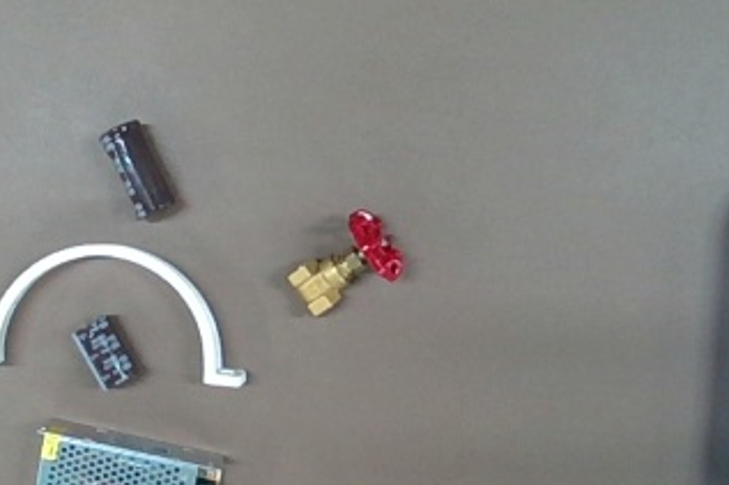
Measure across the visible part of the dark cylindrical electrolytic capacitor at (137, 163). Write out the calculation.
Physical span: about 6.2 cm
Edges: (119, 128), (162, 212)
Span in the image = sqrt((162 - 119)^2 + (212 - 128)^2) = 94 px
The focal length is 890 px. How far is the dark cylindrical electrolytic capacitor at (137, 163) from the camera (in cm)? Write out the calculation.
Depth = focal length * physical span / span in the image = 890 * 6.2 / 94 = 58.7 cm
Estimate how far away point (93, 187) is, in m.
0.623
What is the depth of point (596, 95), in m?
0.594
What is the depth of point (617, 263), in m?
0.613
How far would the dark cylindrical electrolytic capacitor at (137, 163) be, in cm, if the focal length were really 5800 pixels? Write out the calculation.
Depth = focal length * physical span / span in the image = 5800 * 6.2 / 94 = 382.6 cm
